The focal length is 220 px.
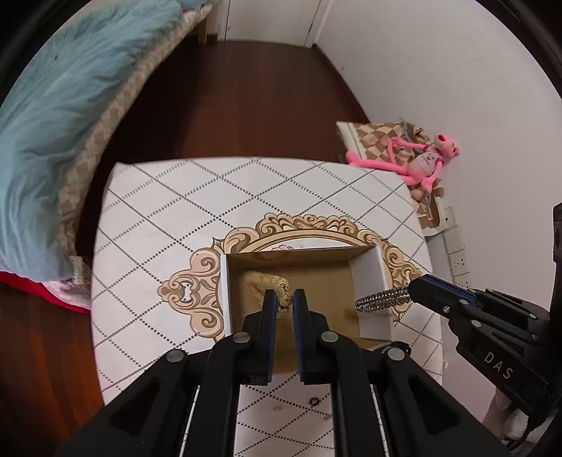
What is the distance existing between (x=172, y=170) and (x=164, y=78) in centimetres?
133.4

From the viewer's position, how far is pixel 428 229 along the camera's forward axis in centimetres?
69.3

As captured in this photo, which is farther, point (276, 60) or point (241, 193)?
point (276, 60)

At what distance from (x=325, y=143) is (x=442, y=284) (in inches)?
40.92

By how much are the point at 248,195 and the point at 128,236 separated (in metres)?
0.186

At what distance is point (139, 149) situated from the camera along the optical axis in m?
0.774

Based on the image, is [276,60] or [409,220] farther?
[276,60]

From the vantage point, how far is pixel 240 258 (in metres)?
0.217

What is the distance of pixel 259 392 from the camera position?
0.218 metres

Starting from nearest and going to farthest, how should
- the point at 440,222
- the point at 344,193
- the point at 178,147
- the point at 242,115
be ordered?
the point at 344,193, the point at 440,222, the point at 178,147, the point at 242,115

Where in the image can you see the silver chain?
[381, 301]

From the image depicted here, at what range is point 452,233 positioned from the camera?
63.0 cm

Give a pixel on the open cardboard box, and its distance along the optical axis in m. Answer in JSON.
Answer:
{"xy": [369, 281], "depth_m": 0.253}

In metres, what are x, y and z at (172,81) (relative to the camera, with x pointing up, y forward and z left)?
(1.017, 0.981, 0.712)

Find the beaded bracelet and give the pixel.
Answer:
[278,287]

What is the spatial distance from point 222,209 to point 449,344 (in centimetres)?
95.3

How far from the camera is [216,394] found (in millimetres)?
47

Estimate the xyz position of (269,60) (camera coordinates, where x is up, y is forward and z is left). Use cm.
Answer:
(139.8, 126.5, 10.3)

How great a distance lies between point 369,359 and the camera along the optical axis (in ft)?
0.219

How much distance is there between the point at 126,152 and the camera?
2.470 feet
